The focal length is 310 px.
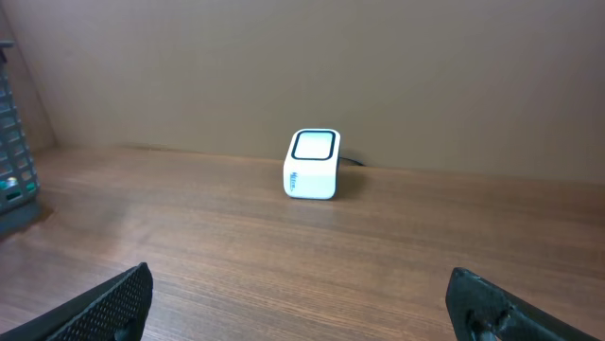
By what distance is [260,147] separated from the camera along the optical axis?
0.71 meters

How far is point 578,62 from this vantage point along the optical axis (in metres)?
0.46

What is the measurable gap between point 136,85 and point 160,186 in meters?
0.30

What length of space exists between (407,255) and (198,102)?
560 millimetres

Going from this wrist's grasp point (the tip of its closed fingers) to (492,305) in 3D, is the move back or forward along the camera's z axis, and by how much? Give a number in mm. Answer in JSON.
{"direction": "back", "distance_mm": 22}

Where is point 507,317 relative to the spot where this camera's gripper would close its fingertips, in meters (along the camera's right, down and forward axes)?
(0.047, -0.002, -0.026)

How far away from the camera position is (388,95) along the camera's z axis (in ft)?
1.86

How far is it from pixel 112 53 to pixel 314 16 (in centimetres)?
51.1

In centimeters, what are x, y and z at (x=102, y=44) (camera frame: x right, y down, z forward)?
(-47.5, -30.3, 73.2)

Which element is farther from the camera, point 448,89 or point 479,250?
point 448,89

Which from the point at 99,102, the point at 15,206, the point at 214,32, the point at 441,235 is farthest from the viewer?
the point at 99,102

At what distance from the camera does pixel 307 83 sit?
61.0cm

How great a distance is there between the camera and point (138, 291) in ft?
0.29

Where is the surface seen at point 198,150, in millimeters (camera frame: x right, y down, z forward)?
(-256, -50, 773)

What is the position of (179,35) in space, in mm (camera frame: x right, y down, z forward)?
(-259, -289, 656)

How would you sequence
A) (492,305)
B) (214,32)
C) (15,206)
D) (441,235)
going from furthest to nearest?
(214,32) > (15,206) > (441,235) > (492,305)

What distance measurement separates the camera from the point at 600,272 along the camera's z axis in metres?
0.34

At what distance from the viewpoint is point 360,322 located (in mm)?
300

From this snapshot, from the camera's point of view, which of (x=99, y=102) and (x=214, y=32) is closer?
(x=214, y=32)

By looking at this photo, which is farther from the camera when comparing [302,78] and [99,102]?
[99,102]

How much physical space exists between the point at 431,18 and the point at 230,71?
398 mm

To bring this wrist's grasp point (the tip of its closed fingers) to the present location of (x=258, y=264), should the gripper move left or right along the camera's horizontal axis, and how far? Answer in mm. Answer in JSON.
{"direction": "left", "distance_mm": 51}

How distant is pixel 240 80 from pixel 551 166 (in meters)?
0.61

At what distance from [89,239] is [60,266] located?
0.200 feet

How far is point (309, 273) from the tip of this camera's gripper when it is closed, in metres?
0.28

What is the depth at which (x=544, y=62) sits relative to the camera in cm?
47.1

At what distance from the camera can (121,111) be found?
803mm
